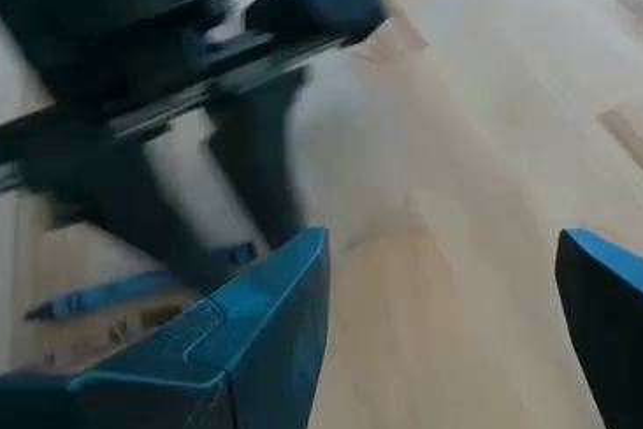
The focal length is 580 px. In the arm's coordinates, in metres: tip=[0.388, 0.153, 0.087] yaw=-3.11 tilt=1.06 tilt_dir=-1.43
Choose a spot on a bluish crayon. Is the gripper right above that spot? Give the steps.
Bluish crayon: at (109, 296)
Going straight down, the gripper lands at: (496, 411)
Offset right in the image ≈ -0.146 m
Offset up in the image ≈ 0.047 m
Image right, in the arm's axes = (cos(yaw), sin(yaw)) = (cos(-3.11), sin(-3.11)) = (-1.000, -0.032)
Image up, in the arm's axes = (-sin(yaw), cos(yaw)) = (0.032, -1.000)
Move = offset right × image right + offset up × image up = -0.146 × (-1.000, -0.032) + 0.047 × (0.032, -1.000) = (0.148, -0.042) m
Target = tip + move = (0.388, 0.153) + (0.148, -0.042) = (0.536, 0.111) m
Length of the move = √(0.148² + (-0.042)²) = 0.154 m
Lined up (within 0.02 m)? 0.154 ≥ 0.02, so no
